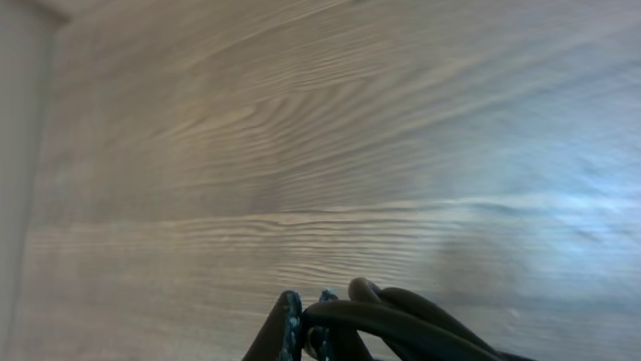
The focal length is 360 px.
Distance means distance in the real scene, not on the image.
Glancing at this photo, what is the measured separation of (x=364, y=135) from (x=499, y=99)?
0.369ft

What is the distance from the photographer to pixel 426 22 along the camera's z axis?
32.1 centimetres

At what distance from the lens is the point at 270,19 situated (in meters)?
0.408

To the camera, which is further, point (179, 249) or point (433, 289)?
point (179, 249)

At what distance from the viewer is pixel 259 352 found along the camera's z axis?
6.3 centimetres

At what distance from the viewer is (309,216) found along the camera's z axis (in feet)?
1.107

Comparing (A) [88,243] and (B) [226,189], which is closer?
(B) [226,189]

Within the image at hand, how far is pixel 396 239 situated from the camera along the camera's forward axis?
0.297 meters

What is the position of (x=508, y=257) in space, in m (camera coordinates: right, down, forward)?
(0.136, 0.056, 0.257)

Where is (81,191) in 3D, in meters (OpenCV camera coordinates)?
(-0.357, 0.017, 0.521)

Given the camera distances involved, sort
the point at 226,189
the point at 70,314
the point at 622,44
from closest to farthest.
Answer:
the point at 622,44, the point at 226,189, the point at 70,314

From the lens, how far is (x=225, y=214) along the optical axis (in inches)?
15.15

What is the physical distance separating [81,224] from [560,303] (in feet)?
1.887

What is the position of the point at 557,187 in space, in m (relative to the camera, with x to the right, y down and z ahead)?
(0.167, 0.005, 0.252)

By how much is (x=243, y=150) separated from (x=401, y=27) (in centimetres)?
20.2

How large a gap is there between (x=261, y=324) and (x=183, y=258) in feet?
0.421

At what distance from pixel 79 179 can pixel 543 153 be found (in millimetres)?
594

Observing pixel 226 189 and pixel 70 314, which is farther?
pixel 70 314

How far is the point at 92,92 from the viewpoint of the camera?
21.97 inches

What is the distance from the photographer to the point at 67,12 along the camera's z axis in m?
0.629

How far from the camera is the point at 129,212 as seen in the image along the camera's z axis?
460 millimetres

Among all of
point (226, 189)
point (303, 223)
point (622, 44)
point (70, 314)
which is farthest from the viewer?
point (70, 314)

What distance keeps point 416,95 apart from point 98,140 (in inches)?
18.36
